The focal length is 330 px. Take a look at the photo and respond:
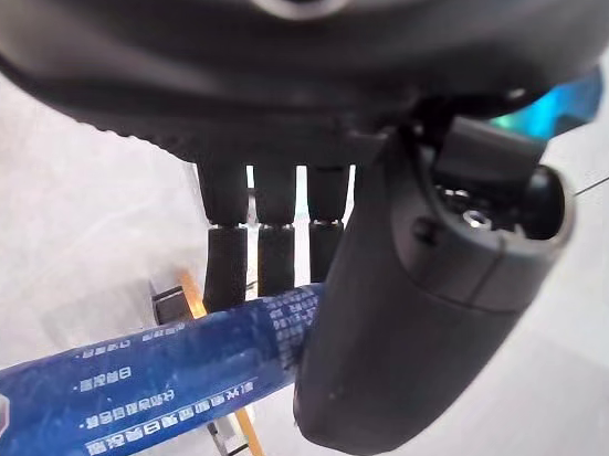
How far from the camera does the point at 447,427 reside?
57.4cm

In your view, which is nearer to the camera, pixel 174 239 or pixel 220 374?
pixel 220 374

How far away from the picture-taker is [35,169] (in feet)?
1.187

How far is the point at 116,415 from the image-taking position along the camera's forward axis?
86 mm

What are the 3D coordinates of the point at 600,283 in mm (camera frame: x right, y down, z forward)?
(695, 129, 739)

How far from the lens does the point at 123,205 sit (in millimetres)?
400

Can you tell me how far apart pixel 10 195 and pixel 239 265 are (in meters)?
0.356

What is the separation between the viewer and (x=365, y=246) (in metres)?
0.066

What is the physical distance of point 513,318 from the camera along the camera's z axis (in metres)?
0.062

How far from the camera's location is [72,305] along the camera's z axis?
40.4cm

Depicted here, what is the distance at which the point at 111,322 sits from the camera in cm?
42.6

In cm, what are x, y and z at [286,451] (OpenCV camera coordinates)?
(-2.9, 36.9, 52.7)

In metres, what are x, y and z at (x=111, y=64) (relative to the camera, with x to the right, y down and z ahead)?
(-0.027, -0.023, 0.051)

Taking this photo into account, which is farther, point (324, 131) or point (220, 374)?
point (220, 374)

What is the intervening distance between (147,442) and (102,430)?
1.3cm

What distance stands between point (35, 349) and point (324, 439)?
452 millimetres

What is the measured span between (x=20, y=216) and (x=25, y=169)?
1.99 inches

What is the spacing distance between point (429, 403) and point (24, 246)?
444 mm

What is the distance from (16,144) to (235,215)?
0.344 metres

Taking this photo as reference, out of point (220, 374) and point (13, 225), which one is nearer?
point (220, 374)

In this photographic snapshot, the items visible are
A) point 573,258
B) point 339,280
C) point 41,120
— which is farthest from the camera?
point 573,258

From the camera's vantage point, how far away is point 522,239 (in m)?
0.054

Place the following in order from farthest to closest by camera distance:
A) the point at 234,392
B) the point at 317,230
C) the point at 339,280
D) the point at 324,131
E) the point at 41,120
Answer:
the point at 41,120
the point at 317,230
the point at 234,392
the point at 339,280
the point at 324,131
